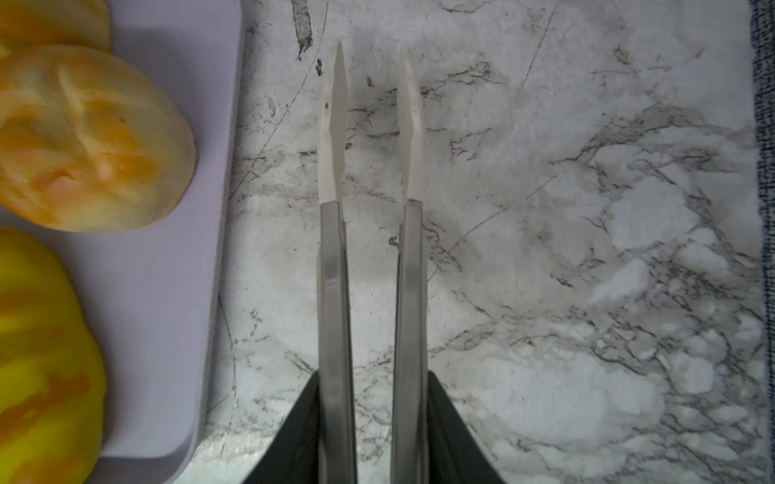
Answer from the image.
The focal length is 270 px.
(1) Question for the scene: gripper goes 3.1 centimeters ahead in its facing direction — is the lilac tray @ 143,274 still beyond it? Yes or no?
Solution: yes
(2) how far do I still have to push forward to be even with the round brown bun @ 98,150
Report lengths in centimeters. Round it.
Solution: About 5 centimeters, forward only.
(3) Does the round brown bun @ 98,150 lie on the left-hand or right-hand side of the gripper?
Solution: Left, judging by the image.
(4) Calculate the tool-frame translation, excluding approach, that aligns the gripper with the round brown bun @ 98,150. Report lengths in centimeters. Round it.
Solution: Move the gripper 11 centimeters left and 7 centimeters up.
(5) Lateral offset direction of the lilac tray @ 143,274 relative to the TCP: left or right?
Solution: I'd say left.
